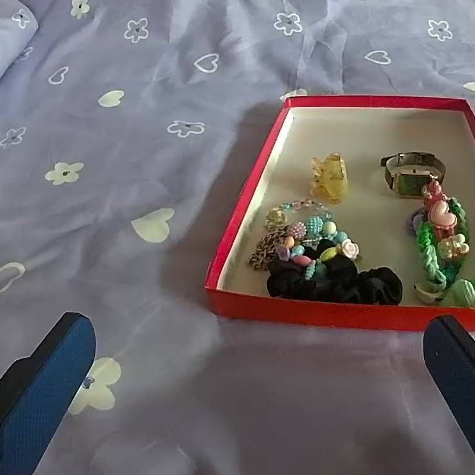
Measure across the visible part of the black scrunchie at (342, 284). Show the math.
Real size ≈ 8.5 cm
Edge pixels: (269, 274), (400, 281)
Apparent size = sqrt((400 - 269)^2 + (281 - 274)^2) = 131 px
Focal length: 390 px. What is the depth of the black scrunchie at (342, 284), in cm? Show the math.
Distance from the camera = focal length * real size / apparent size = 390 * 8.5 / 131 = 25.3 cm
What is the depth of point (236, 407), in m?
0.188
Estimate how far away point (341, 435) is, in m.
0.165
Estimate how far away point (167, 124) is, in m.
0.439
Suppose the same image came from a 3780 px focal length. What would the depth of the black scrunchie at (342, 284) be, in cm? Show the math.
Distance from the camera = focal length * real size / apparent size = 3780 * 8.5 / 131 = 245.3 cm
